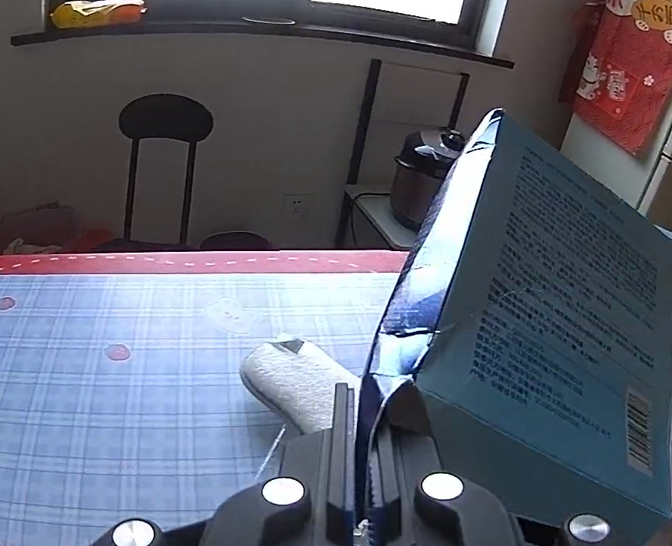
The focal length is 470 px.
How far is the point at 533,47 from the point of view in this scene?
1.482 m

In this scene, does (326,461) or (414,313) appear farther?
(414,313)

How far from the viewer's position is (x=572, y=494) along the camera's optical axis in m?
0.111

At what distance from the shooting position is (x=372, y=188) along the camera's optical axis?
1.581 m

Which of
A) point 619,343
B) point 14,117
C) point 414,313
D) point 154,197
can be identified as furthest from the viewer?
point 154,197

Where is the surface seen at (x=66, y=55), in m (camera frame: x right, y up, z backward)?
(-0.715, 0.573, -1.005)

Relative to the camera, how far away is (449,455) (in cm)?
10.5

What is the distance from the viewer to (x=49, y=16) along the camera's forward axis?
37.66 inches

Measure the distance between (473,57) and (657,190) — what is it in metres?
0.753

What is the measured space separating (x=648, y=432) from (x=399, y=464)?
0.348 feet

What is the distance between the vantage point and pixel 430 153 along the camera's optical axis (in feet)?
4.062

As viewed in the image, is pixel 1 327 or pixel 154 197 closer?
pixel 1 327

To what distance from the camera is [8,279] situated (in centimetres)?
51.5

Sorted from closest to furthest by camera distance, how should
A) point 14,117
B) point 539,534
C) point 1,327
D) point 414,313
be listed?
point 539,534, point 414,313, point 1,327, point 14,117

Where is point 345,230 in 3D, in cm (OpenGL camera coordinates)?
(3.5, 15.0, -167.6)

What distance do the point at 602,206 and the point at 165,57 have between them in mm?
1239

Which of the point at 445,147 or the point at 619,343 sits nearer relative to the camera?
the point at 619,343

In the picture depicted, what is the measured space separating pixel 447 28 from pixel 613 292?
1.647 meters

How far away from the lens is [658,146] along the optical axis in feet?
3.976

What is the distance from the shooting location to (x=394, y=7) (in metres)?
1.426

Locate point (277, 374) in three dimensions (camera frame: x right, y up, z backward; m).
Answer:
(-0.053, -0.092, -0.422)

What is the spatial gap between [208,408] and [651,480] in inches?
15.25

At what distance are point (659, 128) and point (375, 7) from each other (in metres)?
1.012
